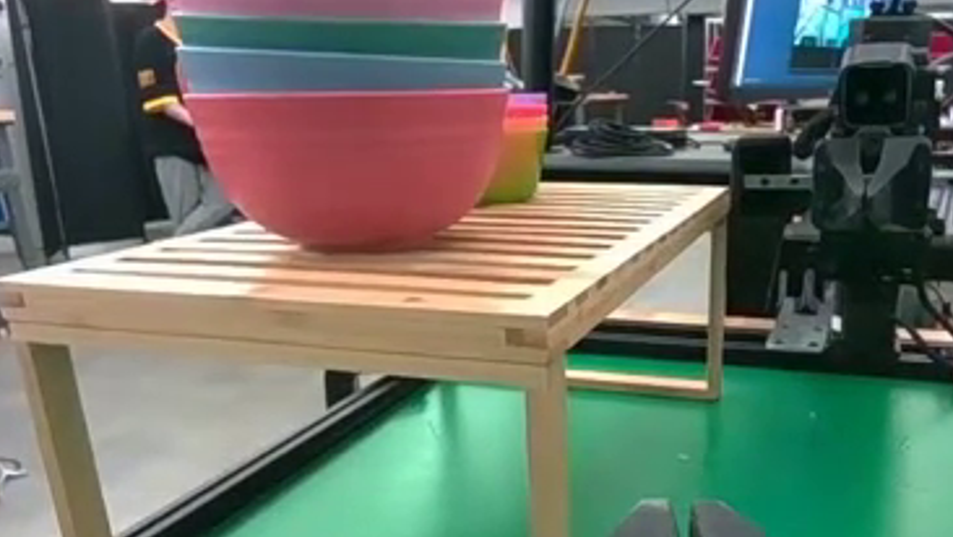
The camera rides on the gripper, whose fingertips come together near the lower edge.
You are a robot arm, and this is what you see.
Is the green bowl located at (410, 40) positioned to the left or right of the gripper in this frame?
left
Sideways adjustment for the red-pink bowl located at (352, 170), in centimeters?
11.6 centimeters to the left
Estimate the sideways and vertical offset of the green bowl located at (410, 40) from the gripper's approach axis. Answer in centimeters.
9.0 centimeters to the left, 7.2 centimeters up
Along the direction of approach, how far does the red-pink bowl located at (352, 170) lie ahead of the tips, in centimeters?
26.3 centimeters
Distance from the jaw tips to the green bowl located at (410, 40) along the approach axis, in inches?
10.6 inches
